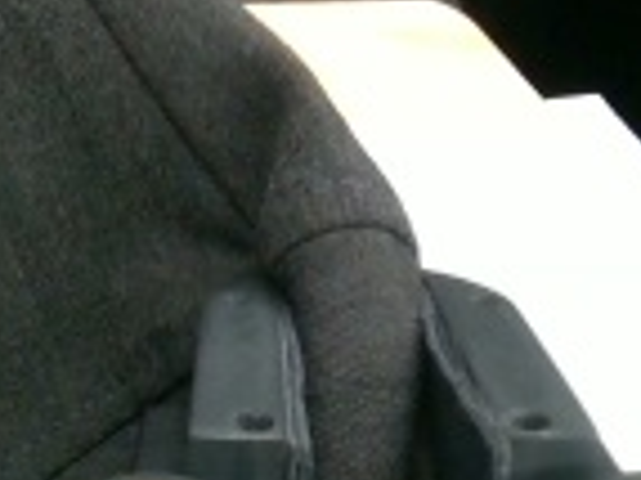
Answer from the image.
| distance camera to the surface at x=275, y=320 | 10 centimeters. |
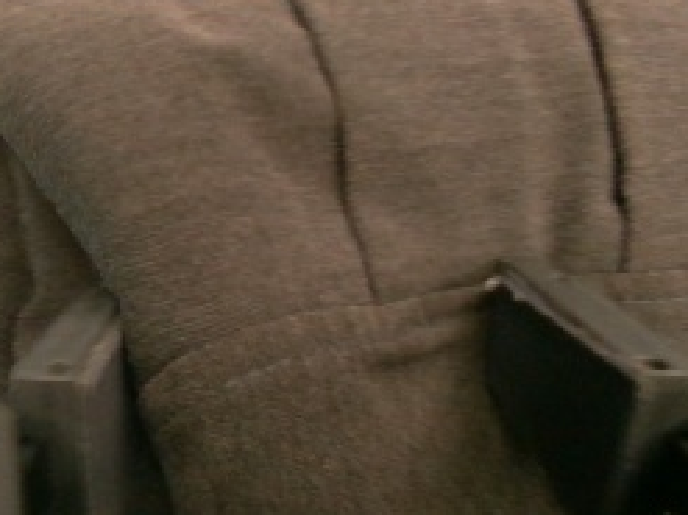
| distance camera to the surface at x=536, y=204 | 10 centimeters. |
